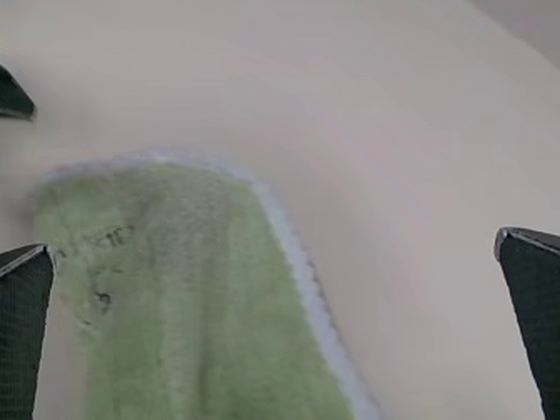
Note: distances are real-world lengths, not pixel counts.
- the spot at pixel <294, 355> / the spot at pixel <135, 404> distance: 5.4cm.
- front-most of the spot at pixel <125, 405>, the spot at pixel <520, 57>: The spot at pixel <125, 405>.
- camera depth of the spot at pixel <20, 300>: 8.5cm.
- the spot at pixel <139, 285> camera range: 22.9cm.
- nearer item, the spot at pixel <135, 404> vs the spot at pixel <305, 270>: The spot at pixel <135, 404>.
